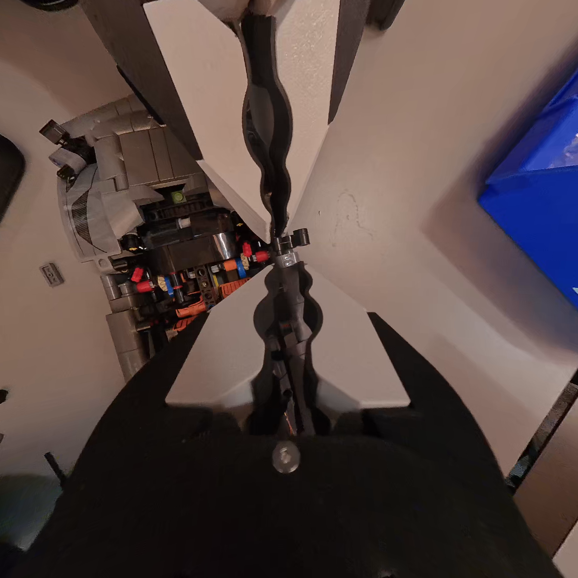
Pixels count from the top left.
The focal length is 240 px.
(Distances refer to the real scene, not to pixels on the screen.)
Please give distance of the spot at pixel [182, 354] from the spot at pixel [162, 362]. Tell me briefly.
Looks like 0.6 cm.

Please give distance of the spot at pixel [102, 569] from the spot at pixel [336, 101]. Tell me briefly.
Looks like 14.8 cm.

Please give distance of the spot at pixel [471, 245] from the spot at pixel [566, 441]. Tell me briefly.
Looks like 23.9 cm.

Can you tell if the spot at pixel [182, 354] is more than 10 cm away from the camera?
no

What's the camera's distance to the spot at pixel [471, 245]? Answer in a sentence.
It's roughly 21.5 cm from the lens.

